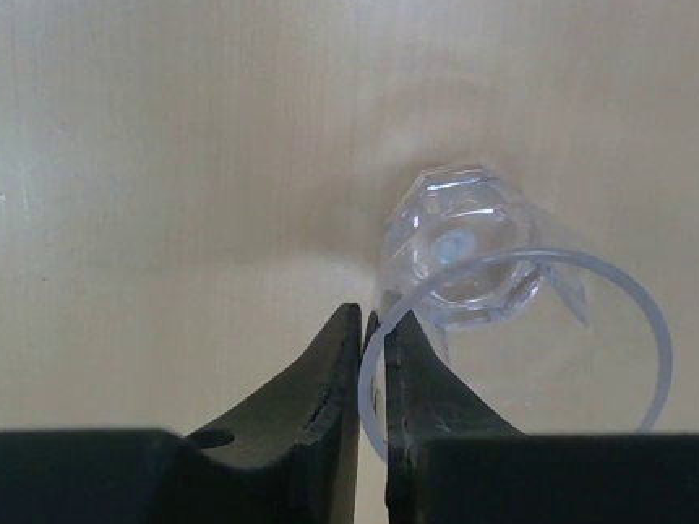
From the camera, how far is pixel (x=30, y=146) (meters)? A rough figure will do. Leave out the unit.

0.17

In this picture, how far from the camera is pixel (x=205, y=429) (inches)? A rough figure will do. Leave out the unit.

3

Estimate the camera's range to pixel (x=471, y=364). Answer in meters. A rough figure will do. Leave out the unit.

0.21

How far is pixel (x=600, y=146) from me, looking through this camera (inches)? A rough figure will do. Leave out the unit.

7

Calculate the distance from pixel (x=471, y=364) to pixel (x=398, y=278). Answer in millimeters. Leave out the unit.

45

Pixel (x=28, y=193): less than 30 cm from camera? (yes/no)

yes

